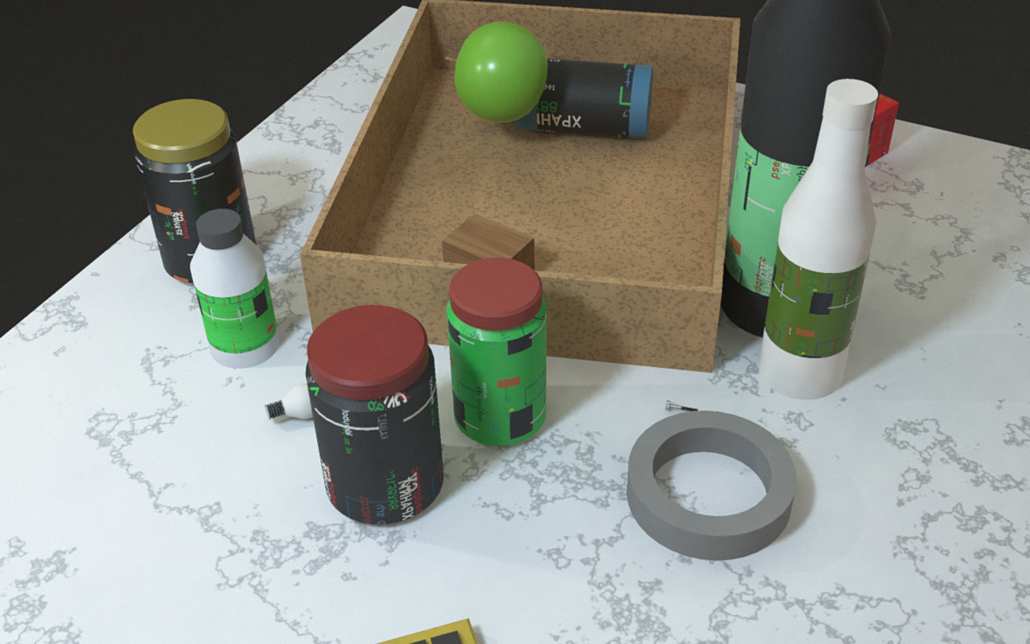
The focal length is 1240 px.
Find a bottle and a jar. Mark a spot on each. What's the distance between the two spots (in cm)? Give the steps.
Bottle: at (822, 253), depth ≈ 79.2 cm
Jar: at (497, 351), depth ≈ 78.3 cm
Difference in the image plane ≈ 21.6 cm
Depth difference = 79.2 - 78.3 = 0.9 cm
Total distance = sqrt(difference in the image plane^2 + depth difference^2) = sqrt(21.6^2 + 0.9^2) = 21.6 cm
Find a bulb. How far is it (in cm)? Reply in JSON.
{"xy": [291, 404], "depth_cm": 85.5}
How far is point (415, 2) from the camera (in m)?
2.933
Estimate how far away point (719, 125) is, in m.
1.141
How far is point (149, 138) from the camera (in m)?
0.905
